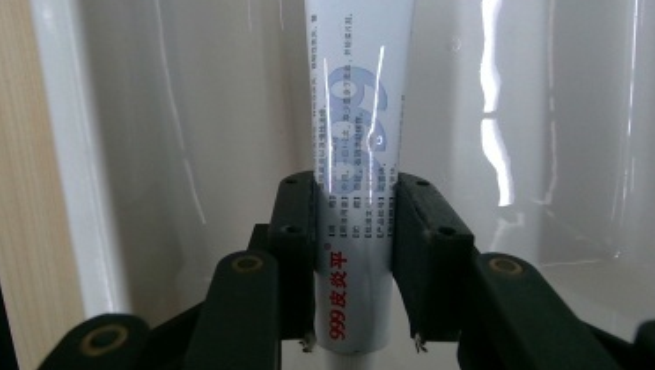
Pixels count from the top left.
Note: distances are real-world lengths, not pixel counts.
The segment joining point (263, 32) and point (250, 115) has a length of 3.8 centimeters.
Measured point to point, point (6, 170) and point (604, 224) are 29.8 centimeters apart.
The actual distance between point (228, 74) and point (2, 201) is close to 13.8 centimeters.
